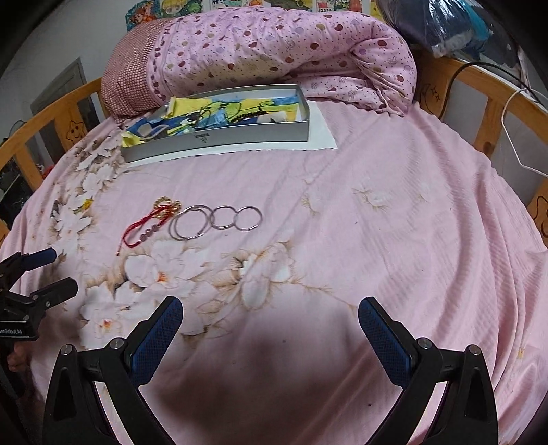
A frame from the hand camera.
The picture puts pixel (x=403, y=162) at a depth of 23.0 centimeters.
Pixel (x=411, y=331) lies at roughly 11.4 centimeters from the camera.
Checking pixel (x=309, y=71) against pixel (x=237, y=126), the one with less depth is pixel (x=237, y=126).
In the comparison between pixel (x=267, y=160) and pixel (x=355, y=230), the closer to the camera is pixel (x=355, y=230).
From the lens, pixel (x=169, y=87) is about 41.1 centimeters away.
The distance from pixel (x=267, y=160) to pixel (x=237, y=126) is 7.5 centimeters.
distance from pixel (x=403, y=162) to pixel (x=411, y=331) is roughly 22.0 centimeters
